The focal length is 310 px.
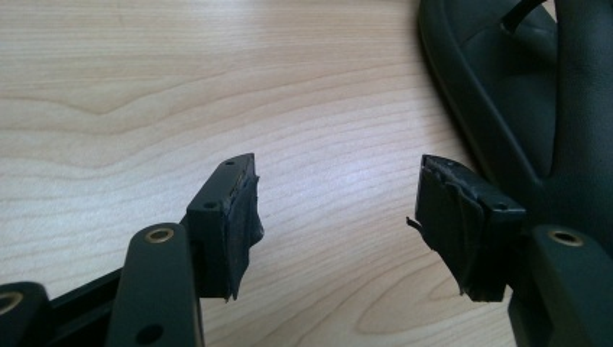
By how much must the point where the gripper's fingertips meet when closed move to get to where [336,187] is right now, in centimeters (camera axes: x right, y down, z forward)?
(0.4, 0.5, 3.9)

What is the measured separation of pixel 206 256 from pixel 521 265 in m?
0.072

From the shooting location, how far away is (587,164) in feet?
0.461

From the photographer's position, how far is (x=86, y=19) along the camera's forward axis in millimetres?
147

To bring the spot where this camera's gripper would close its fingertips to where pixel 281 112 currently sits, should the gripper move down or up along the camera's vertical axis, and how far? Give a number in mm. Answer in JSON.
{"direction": "up", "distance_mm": 33}

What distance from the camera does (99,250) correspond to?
0.377 ft

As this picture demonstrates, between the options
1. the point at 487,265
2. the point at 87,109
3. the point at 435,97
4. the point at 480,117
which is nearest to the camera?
the point at 487,265

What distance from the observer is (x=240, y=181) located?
86mm

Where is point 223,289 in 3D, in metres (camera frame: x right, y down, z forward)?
(-0.020, 0.028, 0.076)

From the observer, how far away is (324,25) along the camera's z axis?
18.7cm

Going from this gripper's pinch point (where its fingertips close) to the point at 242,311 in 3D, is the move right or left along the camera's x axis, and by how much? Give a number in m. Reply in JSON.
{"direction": "left", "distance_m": 0.035}

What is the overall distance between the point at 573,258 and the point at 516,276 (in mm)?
14

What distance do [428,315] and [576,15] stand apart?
16.7 centimetres

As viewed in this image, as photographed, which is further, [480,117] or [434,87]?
[434,87]

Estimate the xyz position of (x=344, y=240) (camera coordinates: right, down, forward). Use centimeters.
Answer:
(1.7, 3.0, 14.2)

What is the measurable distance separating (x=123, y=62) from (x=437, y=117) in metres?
0.168

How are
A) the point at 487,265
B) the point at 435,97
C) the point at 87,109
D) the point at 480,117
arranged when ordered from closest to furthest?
the point at 487,265 < the point at 87,109 < the point at 480,117 < the point at 435,97

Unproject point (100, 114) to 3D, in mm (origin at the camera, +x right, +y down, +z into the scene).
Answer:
(-88, -25, 133)

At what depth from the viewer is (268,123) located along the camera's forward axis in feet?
0.502

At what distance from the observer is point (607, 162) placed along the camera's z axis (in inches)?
5.46

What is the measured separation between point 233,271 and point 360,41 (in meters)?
0.162

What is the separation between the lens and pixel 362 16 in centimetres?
19.9

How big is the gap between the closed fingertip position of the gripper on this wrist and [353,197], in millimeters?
42

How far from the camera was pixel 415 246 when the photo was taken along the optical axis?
15.0 cm

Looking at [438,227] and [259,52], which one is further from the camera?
[259,52]

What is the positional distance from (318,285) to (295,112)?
0.084 m

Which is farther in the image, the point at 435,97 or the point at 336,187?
the point at 435,97
